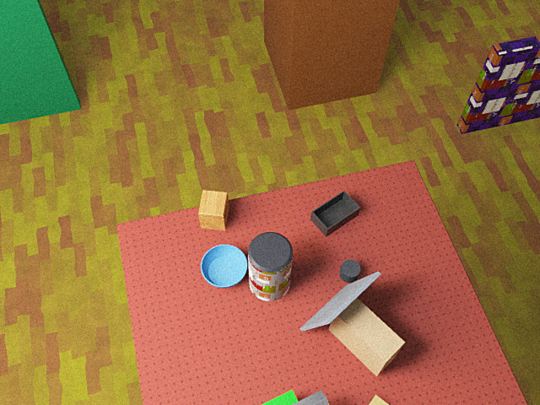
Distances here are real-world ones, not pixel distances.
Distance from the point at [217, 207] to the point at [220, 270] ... 10.3 cm
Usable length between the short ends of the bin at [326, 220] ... 6.9 cm
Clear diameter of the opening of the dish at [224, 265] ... 7.2 cm
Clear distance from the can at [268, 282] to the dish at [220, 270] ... 0.6 cm
